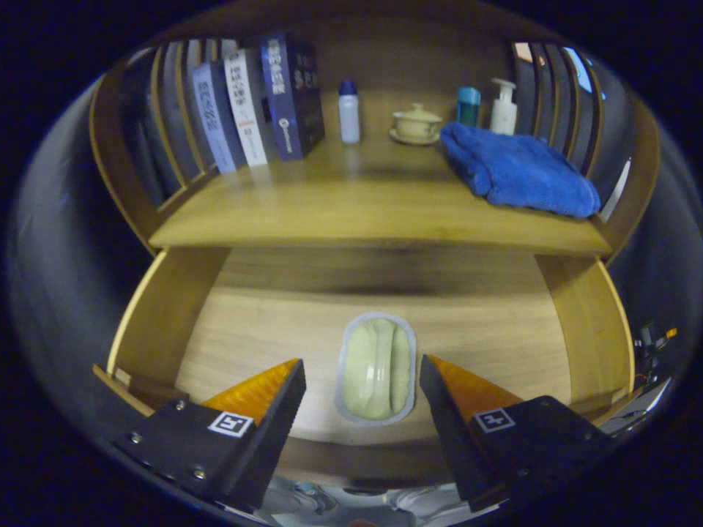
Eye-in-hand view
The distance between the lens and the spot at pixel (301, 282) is 31 cm.
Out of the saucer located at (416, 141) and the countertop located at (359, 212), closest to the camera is the countertop.
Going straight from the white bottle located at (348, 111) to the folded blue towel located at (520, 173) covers 27 cm.
